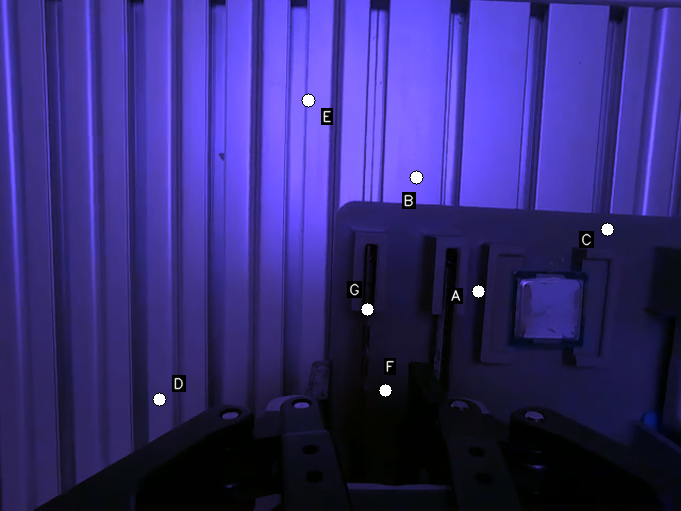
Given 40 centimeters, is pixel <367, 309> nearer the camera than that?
Yep.

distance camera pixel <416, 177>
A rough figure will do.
The z-distance from the camera to pixel <416, 177> is 21 centimeters.

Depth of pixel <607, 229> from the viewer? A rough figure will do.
Along the camera's viewing axis, pixel <607, 229> is 21 centimeters out.

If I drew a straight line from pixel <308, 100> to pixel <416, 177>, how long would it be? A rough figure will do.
The 3D distance between pixel <308, 100> and pixel <416, 177> comes to 7 centimeters.

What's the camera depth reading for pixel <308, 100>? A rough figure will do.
Pixel <308, 100> is at a depth of 21 centimeters.

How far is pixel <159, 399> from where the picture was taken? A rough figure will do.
Pixel <159, 399> sits 22 centimeters from the camera.

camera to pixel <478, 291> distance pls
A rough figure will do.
The photo places pixel <478, 291> at a depth of 20 centimeters.

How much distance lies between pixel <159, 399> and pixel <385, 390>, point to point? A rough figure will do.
The 3D distance between pixel <159, 399> and pixel <385, 390> comes to 12 centimeters.

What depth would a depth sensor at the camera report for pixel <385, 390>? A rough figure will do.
The z-distance from the camera to pixel <385, 390> is 21 centimeters.

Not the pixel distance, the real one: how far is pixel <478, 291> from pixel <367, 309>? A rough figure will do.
Going straight from pixel <478, 291> to pixel <367, 309> covers 5 centimeters.

